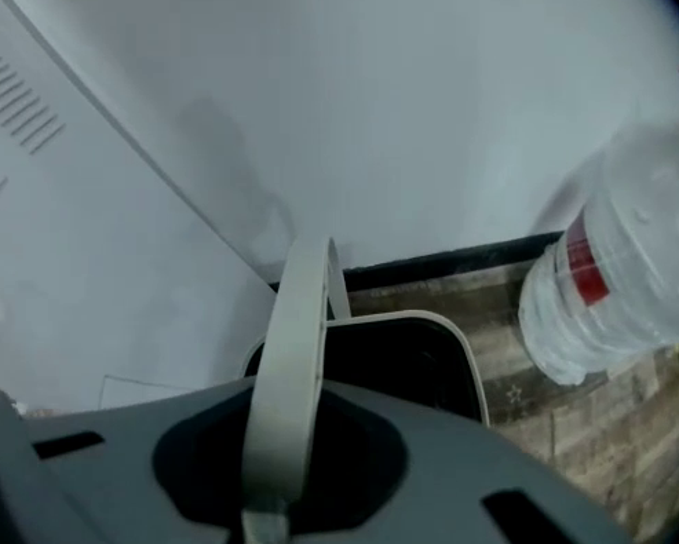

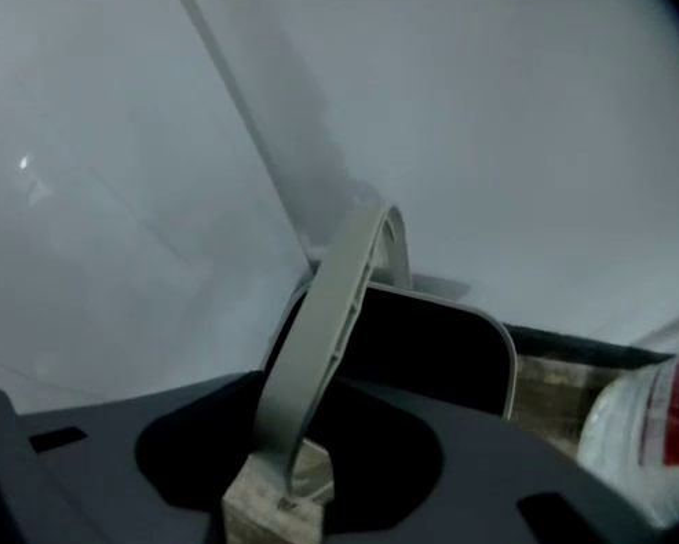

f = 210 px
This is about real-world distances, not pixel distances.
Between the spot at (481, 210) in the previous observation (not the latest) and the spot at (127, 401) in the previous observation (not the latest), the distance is 52 cm.
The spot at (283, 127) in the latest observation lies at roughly 13 cm from the camera.
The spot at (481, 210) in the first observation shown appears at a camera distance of 31 cm.
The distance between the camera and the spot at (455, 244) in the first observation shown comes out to 39 cm.
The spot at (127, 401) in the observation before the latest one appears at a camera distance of 11 cm.
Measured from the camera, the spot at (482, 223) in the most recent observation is 15 cm away.
